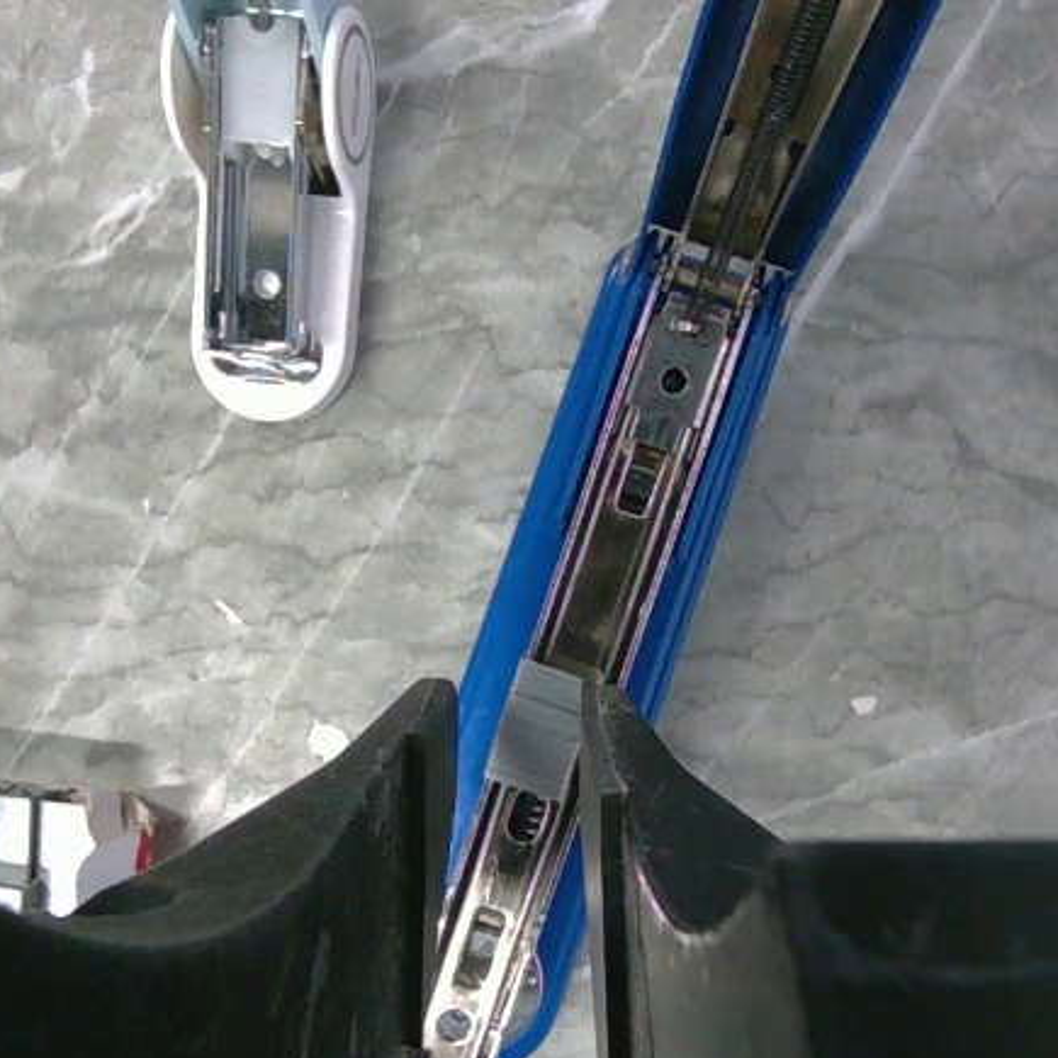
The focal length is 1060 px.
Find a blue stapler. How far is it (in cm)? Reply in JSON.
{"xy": [798, 62], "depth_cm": 11.9}
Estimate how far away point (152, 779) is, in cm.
19.9
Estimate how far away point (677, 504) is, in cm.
16.1
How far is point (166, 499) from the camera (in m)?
0.19
